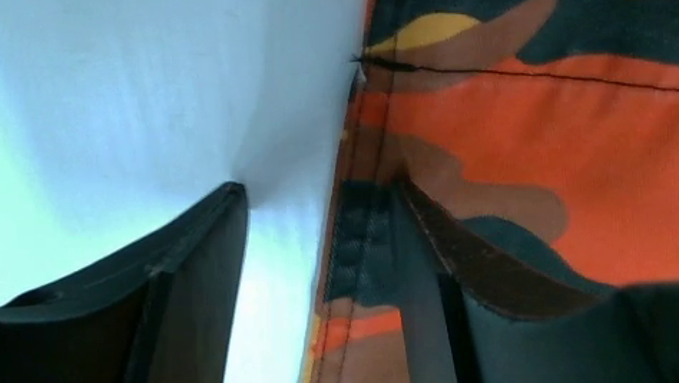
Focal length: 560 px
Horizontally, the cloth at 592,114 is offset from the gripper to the right.
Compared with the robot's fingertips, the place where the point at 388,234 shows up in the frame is lower.
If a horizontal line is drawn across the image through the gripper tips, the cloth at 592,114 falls above it.
